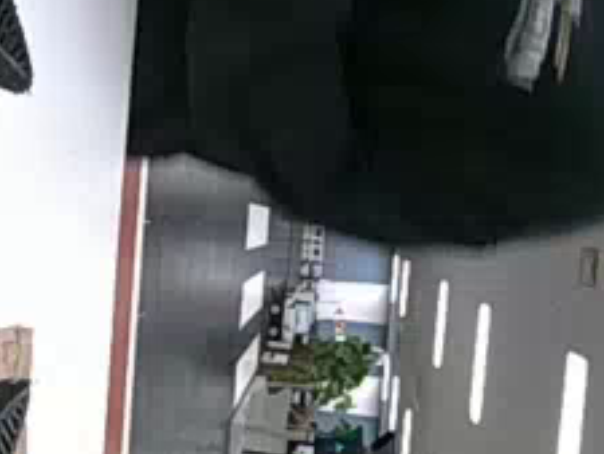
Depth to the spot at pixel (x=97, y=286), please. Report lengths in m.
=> approximately 0.54 m
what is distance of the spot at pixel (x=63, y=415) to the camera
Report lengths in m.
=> approximately 0.49 m
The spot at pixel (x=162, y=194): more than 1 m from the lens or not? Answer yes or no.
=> yes
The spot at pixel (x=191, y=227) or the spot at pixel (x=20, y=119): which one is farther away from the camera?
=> the spot at pixel (x=191, y=227)
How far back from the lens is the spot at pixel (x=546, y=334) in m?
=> approximately 4.62 m
